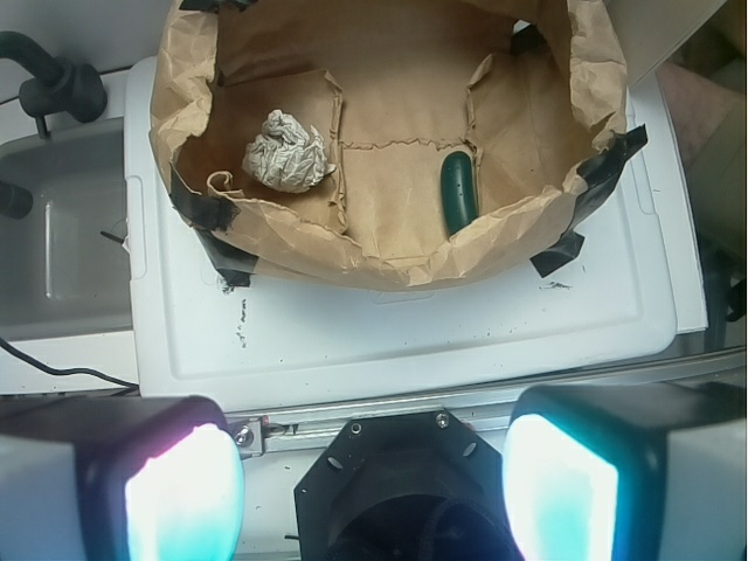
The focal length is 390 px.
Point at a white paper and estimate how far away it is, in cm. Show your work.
Position in the image: (286, 151)
Opposite edges: (257, 135), (323, 177)
Size in pixels = √((323 - 257)² + (177 - 135)²) = 78 px
Real size ≈ 5.3 cm
Depth = focal length · real size / size in pixels = 390 · 5.3 / 78 = 26.5 cm
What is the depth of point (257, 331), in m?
0.288
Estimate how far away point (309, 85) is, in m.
0.295
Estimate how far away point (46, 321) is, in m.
0.324
